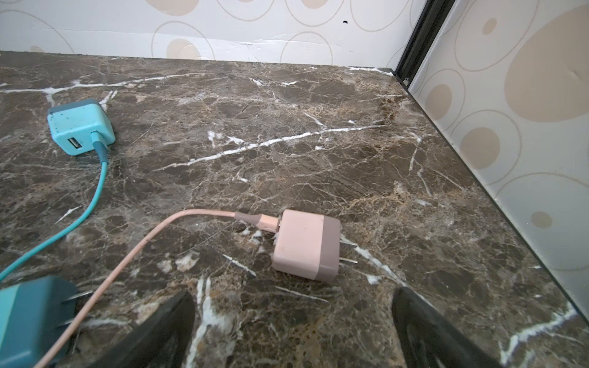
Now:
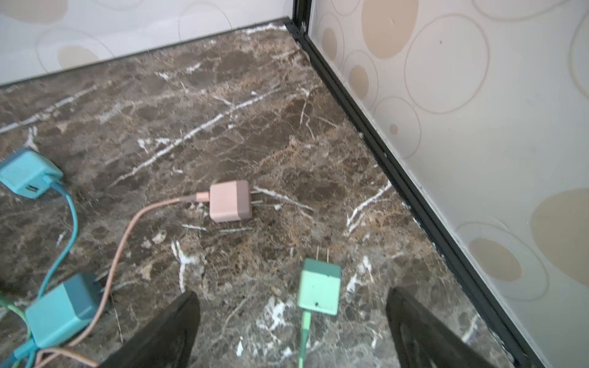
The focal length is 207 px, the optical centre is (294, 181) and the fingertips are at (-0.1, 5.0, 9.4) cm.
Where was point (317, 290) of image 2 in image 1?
out of view
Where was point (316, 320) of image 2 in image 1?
out of view
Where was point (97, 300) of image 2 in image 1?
[49, 338]
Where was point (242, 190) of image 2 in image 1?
[331, 235]
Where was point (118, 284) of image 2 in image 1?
[96, 318]
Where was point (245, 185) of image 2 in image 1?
[336, 229]
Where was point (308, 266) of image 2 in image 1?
out of view
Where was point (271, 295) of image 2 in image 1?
out of view
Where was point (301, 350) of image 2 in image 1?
out of view
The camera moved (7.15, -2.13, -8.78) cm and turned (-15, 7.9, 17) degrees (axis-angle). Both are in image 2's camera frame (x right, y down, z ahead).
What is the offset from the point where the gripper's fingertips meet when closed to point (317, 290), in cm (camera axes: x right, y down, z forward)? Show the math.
Same point in image 1: out of view, so can't triangulate
Depth by eye ≈ 21.1 cm
Right of the camera ≈ 2.3 cm
Down from the camera ≈ 10.3 cm
From the fingertips = (right, down, depth) - fingertips = (2.3, 10.3, 21.1) - (-0.1, 5.0, 9.4) = (2.4, 5.3, 11.7) cm
If I closed now, would that point be between the fingertips? no
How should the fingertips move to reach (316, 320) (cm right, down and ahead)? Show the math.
Same point in image 1: out of view, so can't triangulate
Depth by eye ≈ 22.5 cm
Right of the camera ≈ 2.5 cm
Down from the camera ≈ 14.2 cm
From the fingertips = (right, down, depth) - fingertips = (2.5, 14.2, 22.5) - (-0.1, 5.0, 9.4) = (2.6, 9.2, 13.1) cm
If I closed now, would that point be between the fingertips? no
